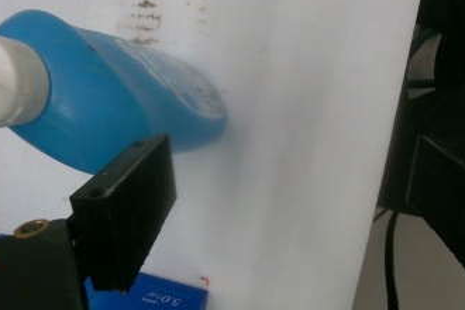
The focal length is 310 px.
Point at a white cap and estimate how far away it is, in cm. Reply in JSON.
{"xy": [4, 71], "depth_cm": 10.2}
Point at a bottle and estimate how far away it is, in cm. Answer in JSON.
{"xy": [85, 90], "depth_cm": 12.4}
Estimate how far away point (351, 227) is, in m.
0.28
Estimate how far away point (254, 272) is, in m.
0.30
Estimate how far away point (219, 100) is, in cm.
27.6
